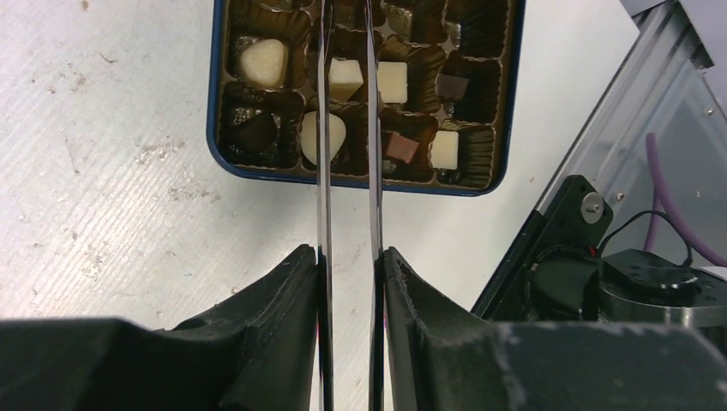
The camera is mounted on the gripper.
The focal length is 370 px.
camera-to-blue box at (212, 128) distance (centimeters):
17.9
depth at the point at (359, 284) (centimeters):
27.8
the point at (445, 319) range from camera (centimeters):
7.5
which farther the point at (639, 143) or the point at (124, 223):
point at (639, 143)
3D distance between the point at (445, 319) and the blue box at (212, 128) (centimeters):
15.0
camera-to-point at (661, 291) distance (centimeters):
21.4
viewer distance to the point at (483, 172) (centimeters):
25.4
